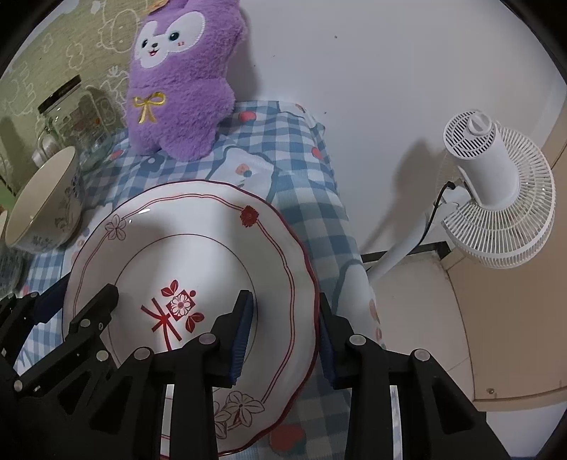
Question: How far off is the spot at pixel (422, 295) from whoever took this picture? Measure in centimetres. A rough figure will do.
Answer: ~87 cm

Question: Give me the range from the camera to the spot at pixel (333, 101). Measure in centimetres. A rough figure will do.
Answer: ~29 cm

Question: From this vantage point, how far off is the spot at pixel (180, 152)? Measure in centimetres. A rough figure will do.
Answer: ~19 cm

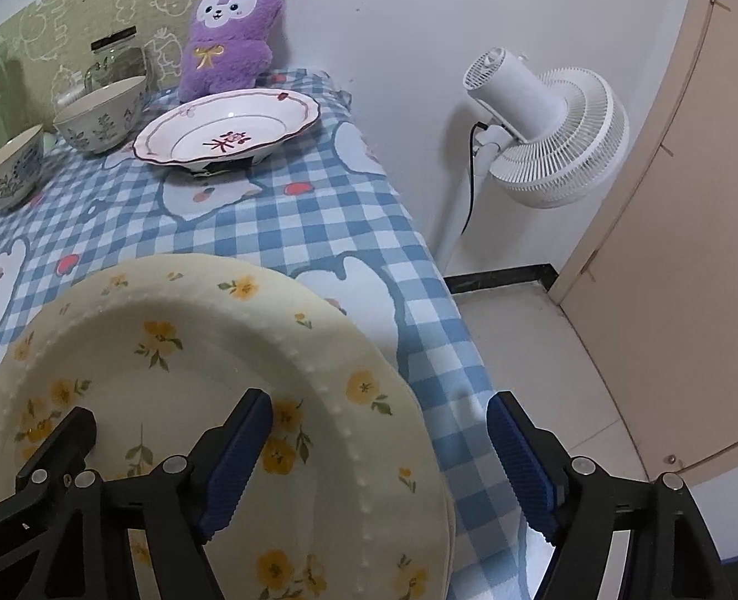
Question: How far off is the spot at pixel (184, 462) from whoever took this picture? Measure in centimetres. A rough figure will do.
Answer: ~7 cm

Question: Give me the range from the camera to the spot at pixel (189, 257). Measure in centimetres. A rough figure will do.
Answer: ~14 cm

Question: From this vantage point, how far off is the spot at pixel (309, 148)? Measure in centimetres. A rough figure will do.
Answer: ~28 cm

